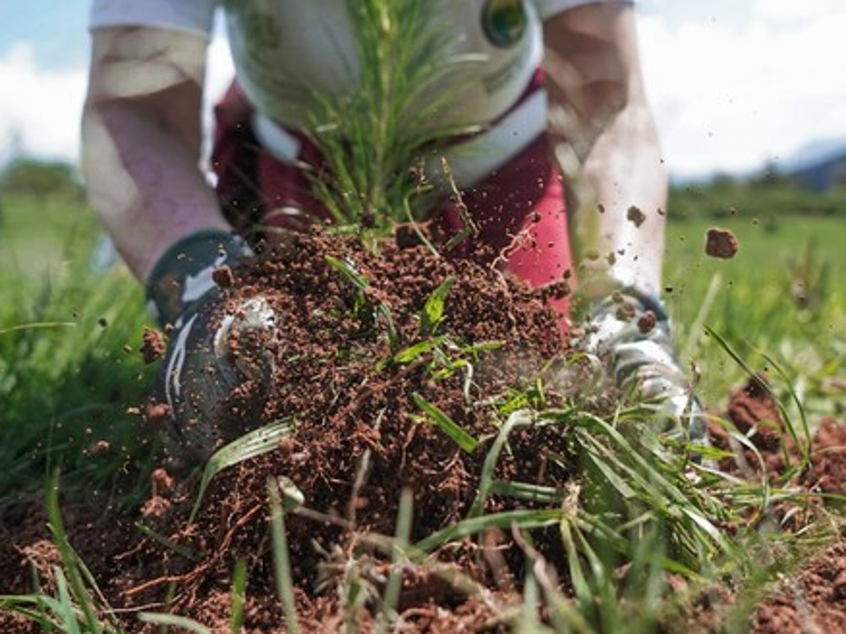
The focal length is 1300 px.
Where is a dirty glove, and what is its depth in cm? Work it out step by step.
Location: (205, 337)
Edge pixels: (201, 461), (207, 230)
Span in pixels = sqrt((207 - 201)^2 + (461 - 230)^2) = 231 px
Physical span: about 16.1 cm
Distance = focal length * physical span / span in pixels = 1300 * 16.1 / 231 = 90.6 cm
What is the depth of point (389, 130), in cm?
106.2
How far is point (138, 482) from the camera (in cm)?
94.1
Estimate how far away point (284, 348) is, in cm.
86.2
